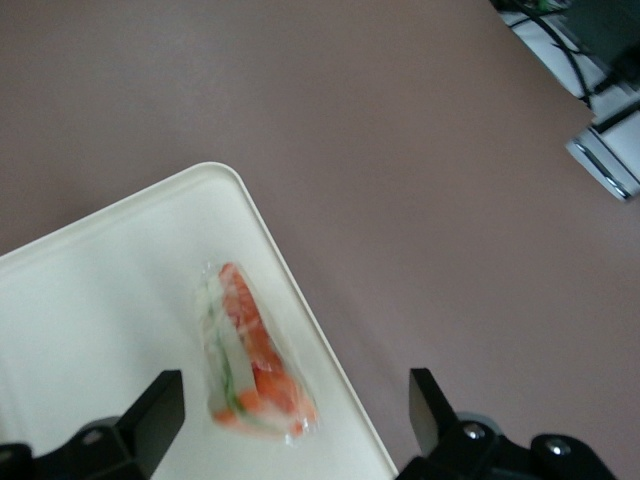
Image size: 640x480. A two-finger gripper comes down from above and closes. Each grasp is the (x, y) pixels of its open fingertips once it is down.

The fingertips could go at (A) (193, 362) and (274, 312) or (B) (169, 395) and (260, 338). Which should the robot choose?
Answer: A

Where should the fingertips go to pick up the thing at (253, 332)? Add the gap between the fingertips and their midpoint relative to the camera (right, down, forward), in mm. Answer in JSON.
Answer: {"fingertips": [[193, 382], [283, 327]], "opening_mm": 78, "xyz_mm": [-65, 87, 294]}

